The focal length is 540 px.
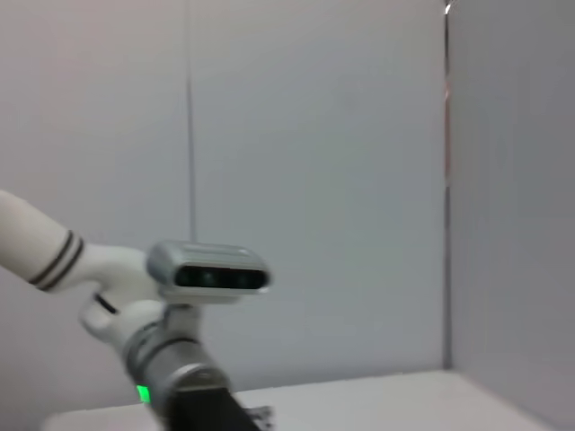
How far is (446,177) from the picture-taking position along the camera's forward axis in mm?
936

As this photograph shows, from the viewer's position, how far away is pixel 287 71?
2.778 feet

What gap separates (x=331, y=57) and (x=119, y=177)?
37.5 centimetres

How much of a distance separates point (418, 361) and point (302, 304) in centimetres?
23.9

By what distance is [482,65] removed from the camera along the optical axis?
2.783 ft

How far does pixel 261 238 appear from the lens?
2.813 feet

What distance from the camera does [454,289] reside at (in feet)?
3.11

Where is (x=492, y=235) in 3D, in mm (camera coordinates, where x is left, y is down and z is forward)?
(-309, 29, 849)

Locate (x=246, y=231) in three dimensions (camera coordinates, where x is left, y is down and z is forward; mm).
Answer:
(74, 23, 849)

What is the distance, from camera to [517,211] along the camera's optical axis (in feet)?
2.60

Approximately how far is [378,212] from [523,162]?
0.24 meters

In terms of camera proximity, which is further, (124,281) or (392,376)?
(392,376)

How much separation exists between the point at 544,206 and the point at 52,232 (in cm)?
60.7

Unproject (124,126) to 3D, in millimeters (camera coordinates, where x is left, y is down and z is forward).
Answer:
(245, -131, 791)

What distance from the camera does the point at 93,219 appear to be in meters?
0.79

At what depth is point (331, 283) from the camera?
0.90 metres

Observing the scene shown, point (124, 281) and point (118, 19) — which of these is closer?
point (124, 281)

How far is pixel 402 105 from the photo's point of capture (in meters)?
0.90

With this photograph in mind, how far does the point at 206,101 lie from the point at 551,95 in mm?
479

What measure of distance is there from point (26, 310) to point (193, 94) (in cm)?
39.0
